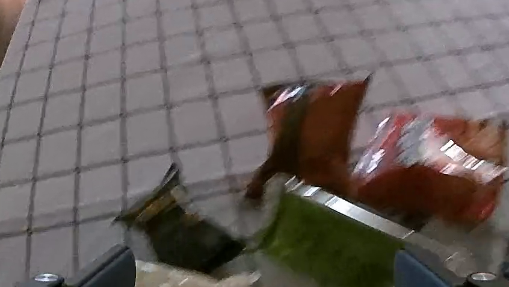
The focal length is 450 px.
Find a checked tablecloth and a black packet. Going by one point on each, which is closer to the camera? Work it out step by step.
Checked tablecloth: at (210, 32), depth ≈ 43.2 cm
Black packet: at (178, 223), depth ≈ 26.3 cm
Depths: 26.3 < 43.2
Closer to the camera: black packet
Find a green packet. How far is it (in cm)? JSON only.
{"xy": [324, 248], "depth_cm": 25.2}
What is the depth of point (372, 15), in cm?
43.9
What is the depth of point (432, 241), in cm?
25.8
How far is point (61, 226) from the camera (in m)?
0.30
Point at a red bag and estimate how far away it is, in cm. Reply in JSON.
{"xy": [434, 164], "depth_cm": 26.3}
